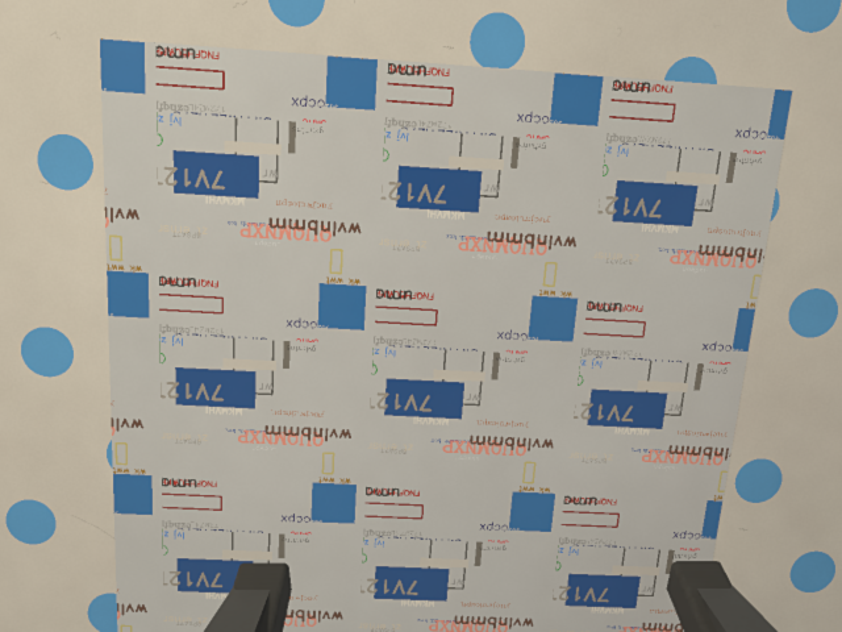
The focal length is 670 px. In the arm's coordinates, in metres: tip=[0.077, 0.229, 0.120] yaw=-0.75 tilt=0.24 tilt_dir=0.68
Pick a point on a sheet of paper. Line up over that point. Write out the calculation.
Sheet of paper: pixel (424, 335)
Where the gripper would land: (441, 387)
Gap right in the image ≈ -0.005 m
Gap up in the image ≈ 0.019 m
Image right, in the arm's axes = (cos(yaw), sin(yaw)) = (cos(-0.75), sin(-0.75)) = (0.732, -0.682)
Image up, in the arm's axes = (-sin(yaw), cos(yaw)) = (0.682, 0.732)
Move = gap right × image right + gap up × image up = -0.005 × (0.732, -0.682) + 0.019 × (0.682, 0.732) = (0.009, 0.017) m
Goal = tip + move = (0.077, 0.229) + (0.009, 0.017) = (0.086, 0.246) m
Length of the move = √(0.009² + 0.017²) = 0.019 m
Already lined up (within 0.02 m)? 0.019 < 0.02, so yes
